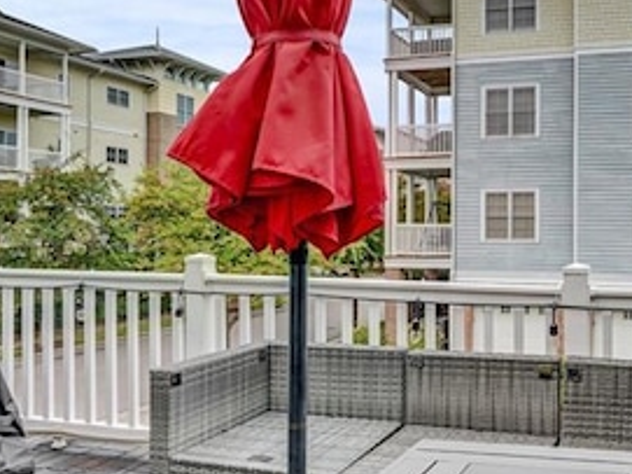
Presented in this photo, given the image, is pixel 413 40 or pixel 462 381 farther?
pixel 413 40

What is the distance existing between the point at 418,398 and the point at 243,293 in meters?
1.20

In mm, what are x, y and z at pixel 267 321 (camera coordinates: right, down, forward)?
(-222, 430, 3854)

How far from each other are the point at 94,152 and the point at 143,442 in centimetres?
1823

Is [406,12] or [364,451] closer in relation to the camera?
[364,451]

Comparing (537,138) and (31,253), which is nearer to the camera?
(537,138)

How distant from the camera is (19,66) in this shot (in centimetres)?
1874

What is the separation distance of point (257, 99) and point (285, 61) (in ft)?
0.33

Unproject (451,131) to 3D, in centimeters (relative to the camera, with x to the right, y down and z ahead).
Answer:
(243, -188, 1242)

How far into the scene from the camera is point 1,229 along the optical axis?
14095 mm

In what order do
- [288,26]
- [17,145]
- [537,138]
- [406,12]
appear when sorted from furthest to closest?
1. [17,145]
2. [406,12]
3. [537,138]
4. [288,26]

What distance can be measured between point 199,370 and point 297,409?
1398 millimetres

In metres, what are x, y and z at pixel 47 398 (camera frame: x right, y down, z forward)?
(-1.50, 0.94, 4.68)

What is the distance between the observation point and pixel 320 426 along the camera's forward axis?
3.12 meters

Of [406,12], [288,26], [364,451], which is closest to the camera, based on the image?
[288,26]

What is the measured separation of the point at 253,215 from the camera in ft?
5.49

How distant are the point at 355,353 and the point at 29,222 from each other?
12.0m

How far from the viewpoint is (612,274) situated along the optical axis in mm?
10569

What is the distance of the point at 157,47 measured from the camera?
23.2 metres

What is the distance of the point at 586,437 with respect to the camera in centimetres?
266

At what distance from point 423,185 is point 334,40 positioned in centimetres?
1418

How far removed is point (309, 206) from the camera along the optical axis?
1529 millimetres

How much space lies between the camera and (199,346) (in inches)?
159
